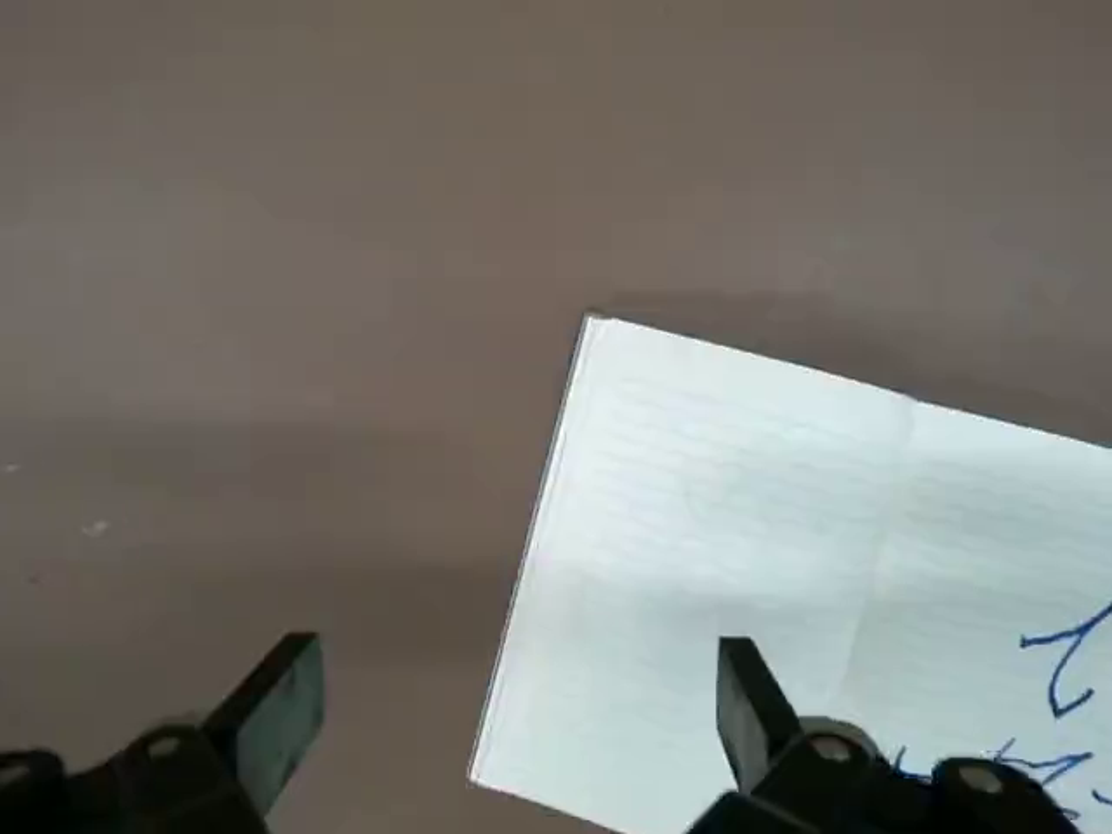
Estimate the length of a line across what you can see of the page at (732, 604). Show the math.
True size ~ 14.2 cm
Opposite edges: (526, 552), (853, 636)
Apparent size = sqrt((853 - 526)**2 + (636 - 552)**2) = 338 px
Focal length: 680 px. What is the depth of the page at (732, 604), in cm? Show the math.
Distance from the camera = focal length * true size / apparent size = 680 * 14.2 / 338 = 28.6 cm
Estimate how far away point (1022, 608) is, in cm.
27.9
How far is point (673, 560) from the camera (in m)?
0.282
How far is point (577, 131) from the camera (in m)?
0.276
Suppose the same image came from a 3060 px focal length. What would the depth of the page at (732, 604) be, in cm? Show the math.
Distance from the camera = focal length * true size / apparent size = 3060 * 14.2 / 338 = 128.6 cm
